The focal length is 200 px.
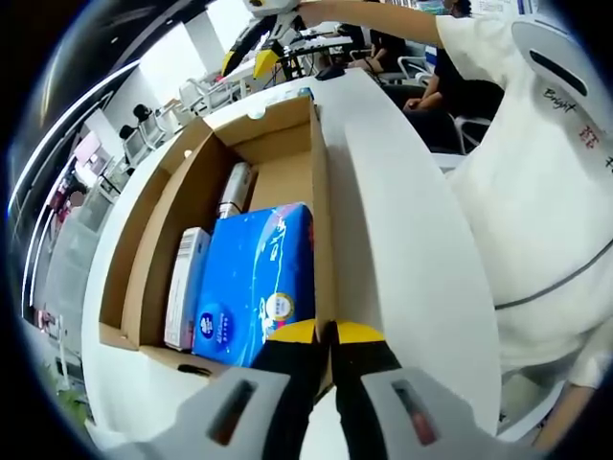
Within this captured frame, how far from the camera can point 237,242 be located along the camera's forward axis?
0.16 m

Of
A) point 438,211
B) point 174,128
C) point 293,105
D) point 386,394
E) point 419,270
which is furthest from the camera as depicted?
point 174,128

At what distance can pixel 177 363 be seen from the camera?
0.09 meters

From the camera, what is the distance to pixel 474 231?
17.1cm

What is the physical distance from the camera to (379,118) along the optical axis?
0.31m

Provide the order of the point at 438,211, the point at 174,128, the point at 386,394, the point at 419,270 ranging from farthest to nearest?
the point at 174,128, the point at 438,211, the point at 419,270, the point at 386,394

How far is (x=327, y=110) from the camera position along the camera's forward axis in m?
0.36

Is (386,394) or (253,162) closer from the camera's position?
(386,394)

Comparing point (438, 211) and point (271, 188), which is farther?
point (271, 188)

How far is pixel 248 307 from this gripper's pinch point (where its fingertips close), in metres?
0.05

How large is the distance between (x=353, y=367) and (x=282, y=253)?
9.7 centimetres

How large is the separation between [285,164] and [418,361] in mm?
294

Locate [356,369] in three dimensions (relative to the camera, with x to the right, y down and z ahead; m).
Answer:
(0.014, 0.050, 0.062)

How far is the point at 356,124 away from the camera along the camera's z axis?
1.018 feet

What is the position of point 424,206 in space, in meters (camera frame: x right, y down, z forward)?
(0.116, -0.030, 0.201)

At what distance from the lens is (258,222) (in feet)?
0.54

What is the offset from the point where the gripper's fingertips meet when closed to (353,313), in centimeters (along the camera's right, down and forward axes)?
(3.2, 2.0, 4.1)

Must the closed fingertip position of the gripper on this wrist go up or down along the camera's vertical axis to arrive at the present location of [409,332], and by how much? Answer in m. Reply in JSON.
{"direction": "down", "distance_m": 0.033}

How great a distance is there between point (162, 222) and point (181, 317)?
0.309 ft

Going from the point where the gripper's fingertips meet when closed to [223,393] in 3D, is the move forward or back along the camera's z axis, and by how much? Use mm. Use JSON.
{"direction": "back", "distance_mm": 80}

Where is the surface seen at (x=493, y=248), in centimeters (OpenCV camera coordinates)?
(18.0, 1.6, 15.1)

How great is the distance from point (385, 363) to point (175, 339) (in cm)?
15.8

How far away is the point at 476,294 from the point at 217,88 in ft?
8.01

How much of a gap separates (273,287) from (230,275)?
4.0cm

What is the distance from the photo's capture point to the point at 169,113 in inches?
88.95

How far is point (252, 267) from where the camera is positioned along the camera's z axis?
0.14 meters

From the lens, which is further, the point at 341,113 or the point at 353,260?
the point at 341,113
